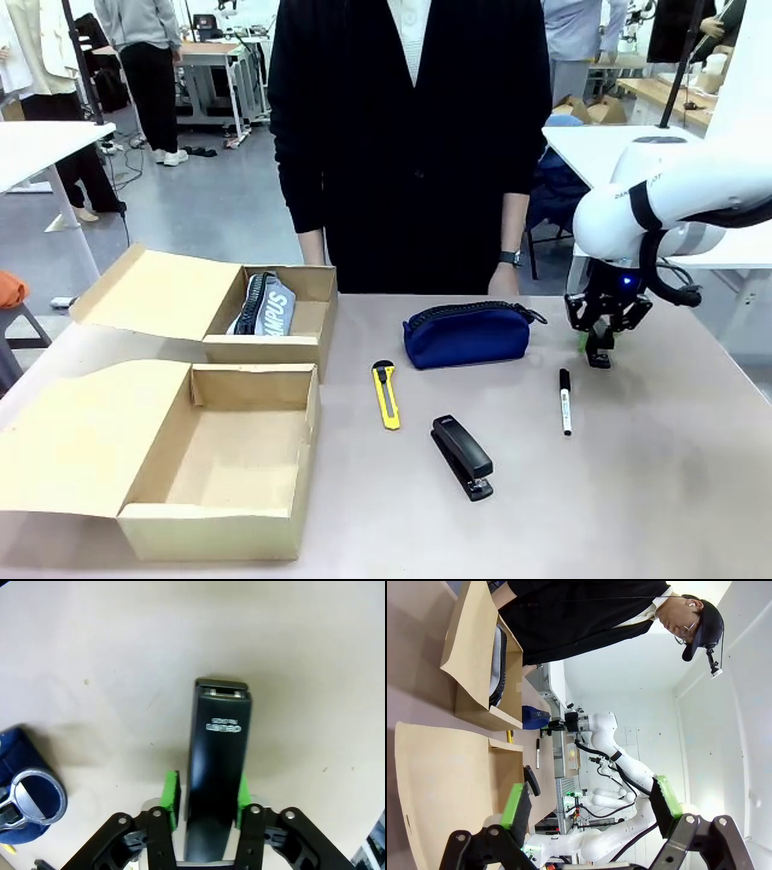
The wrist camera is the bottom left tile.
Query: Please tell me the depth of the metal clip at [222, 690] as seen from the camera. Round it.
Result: Around 4in
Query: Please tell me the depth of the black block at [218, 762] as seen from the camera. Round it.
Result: Around 4in
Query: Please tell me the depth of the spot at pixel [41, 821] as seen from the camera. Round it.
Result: Around 4in
